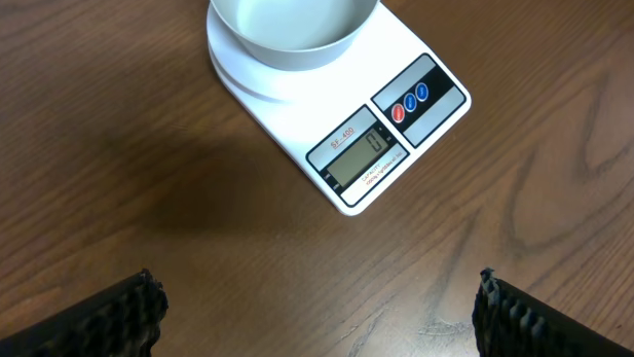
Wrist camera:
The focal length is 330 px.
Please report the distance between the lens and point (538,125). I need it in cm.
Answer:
29.6 centimetres
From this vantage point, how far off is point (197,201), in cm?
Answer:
27.3 centimetres
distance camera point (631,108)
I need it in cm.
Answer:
30.2 centimetres
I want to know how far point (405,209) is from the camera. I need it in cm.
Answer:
27.6 centimetres
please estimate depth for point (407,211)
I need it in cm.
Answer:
27.6 centimetres
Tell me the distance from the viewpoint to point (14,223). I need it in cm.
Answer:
26.5 centimetres
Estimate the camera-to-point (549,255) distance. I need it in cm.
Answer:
27.0 centimetres
